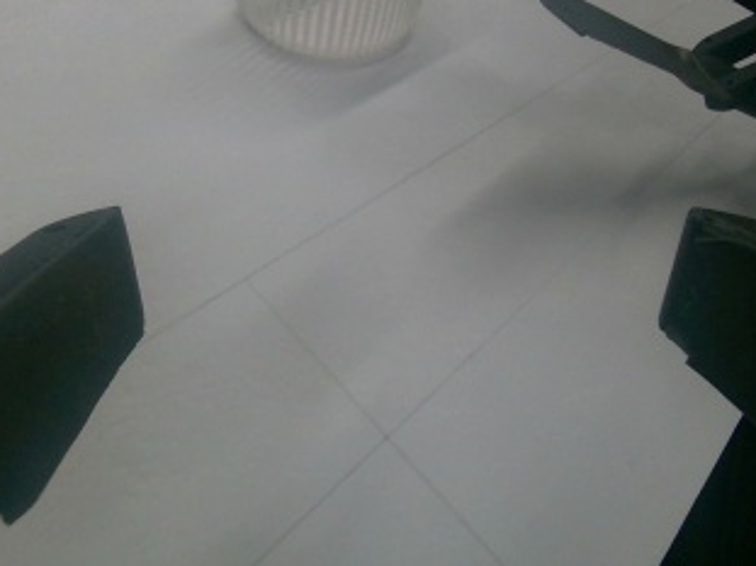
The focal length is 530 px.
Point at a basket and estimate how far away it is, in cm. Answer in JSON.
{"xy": [331, 10], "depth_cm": 29.6}
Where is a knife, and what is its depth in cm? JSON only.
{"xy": [630, 37], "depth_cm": 25.5}
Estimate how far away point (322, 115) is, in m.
0.304
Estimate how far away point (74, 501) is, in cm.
17.7
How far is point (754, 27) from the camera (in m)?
0.272
